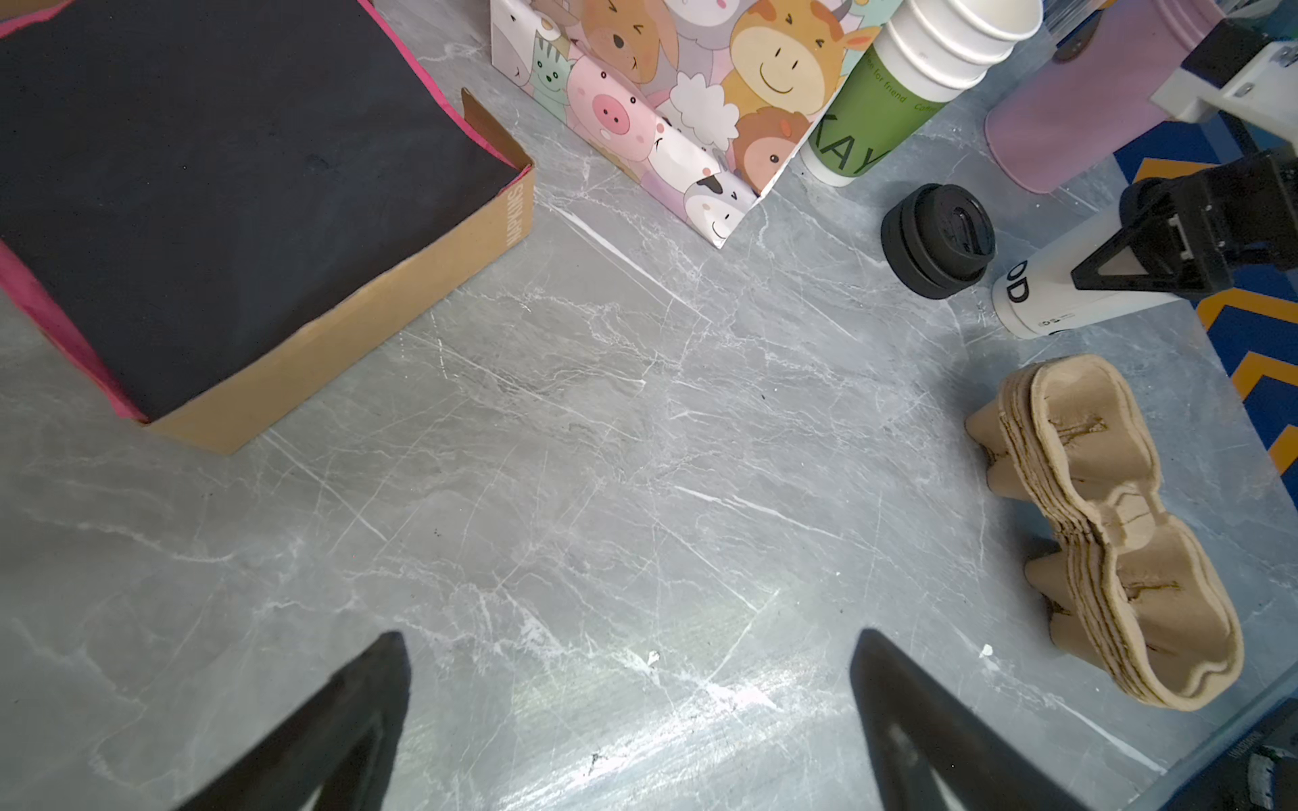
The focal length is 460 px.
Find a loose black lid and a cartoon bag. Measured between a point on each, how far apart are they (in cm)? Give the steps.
Loose black lid: pixel (938, 240), depth ≈ 36.1 cm
Cartoon bag: pixel (675, 90), depth ≈ 26.4 cm
Difference across the image ≈ 22.3 cm
Depth difference = 36.1 − 26.4 = 9.7 cm
Distance = √(difference across the image² + depth difference²) = √(22.3² + 9.7²) = 24.3 cm
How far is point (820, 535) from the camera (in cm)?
30.7
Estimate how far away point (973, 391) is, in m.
0.383
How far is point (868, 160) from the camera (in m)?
0.366
